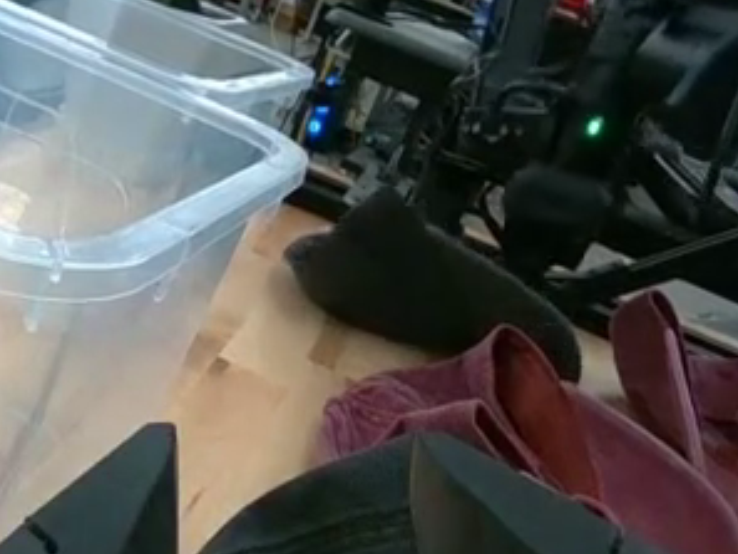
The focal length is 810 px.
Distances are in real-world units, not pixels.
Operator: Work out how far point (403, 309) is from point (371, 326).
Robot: 21 mm
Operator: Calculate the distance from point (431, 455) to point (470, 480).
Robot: 10 mm
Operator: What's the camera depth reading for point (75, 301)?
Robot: 179 mm
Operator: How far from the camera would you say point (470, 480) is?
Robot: 91 mm
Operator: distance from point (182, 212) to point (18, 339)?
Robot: 62 mm
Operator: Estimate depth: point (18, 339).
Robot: 188 mm
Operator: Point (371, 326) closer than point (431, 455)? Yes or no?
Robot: no
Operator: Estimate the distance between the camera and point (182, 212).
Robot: 228 mm
